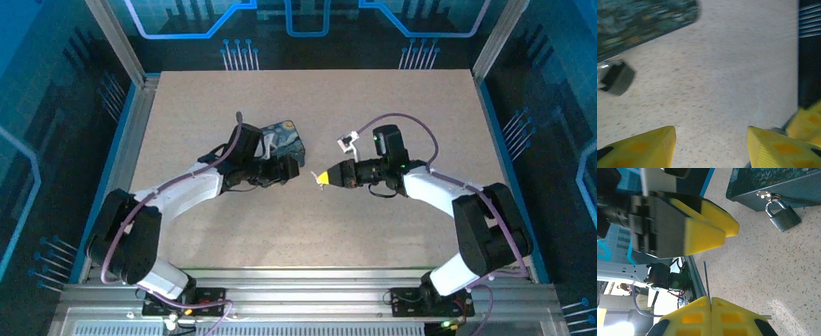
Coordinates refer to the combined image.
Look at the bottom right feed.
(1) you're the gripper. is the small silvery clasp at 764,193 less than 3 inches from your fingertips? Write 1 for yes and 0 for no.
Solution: 0
